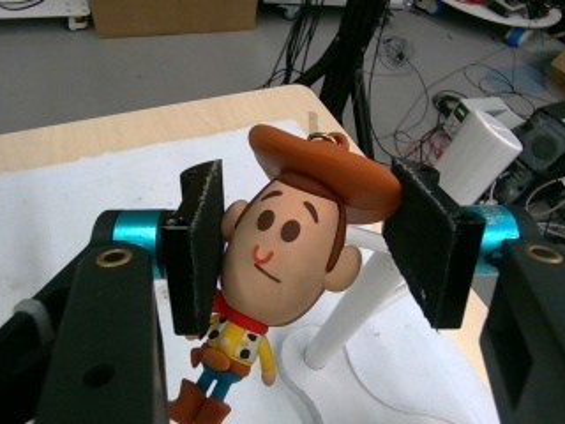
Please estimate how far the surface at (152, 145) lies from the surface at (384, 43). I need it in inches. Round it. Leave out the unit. 79
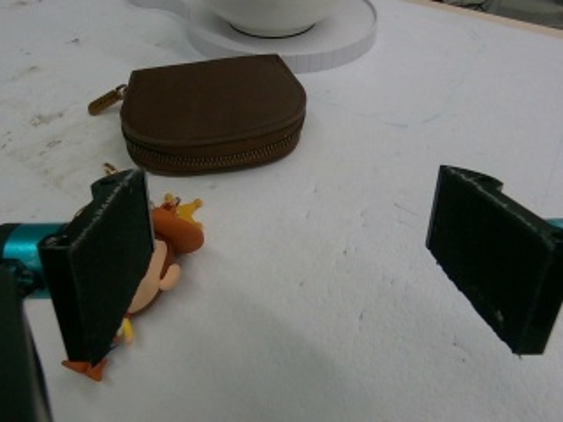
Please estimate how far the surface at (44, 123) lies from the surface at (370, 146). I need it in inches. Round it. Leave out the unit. 8
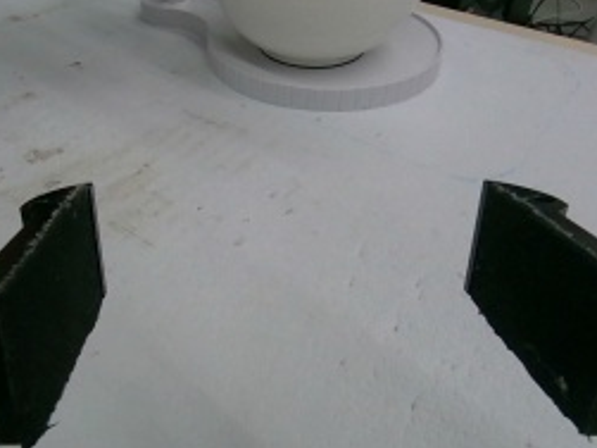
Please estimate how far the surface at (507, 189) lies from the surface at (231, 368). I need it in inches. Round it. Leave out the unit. 5
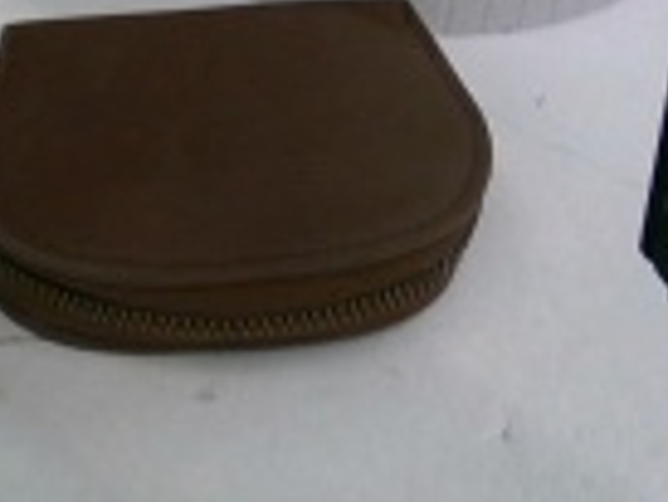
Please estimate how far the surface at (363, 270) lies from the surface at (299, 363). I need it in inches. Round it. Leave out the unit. 1
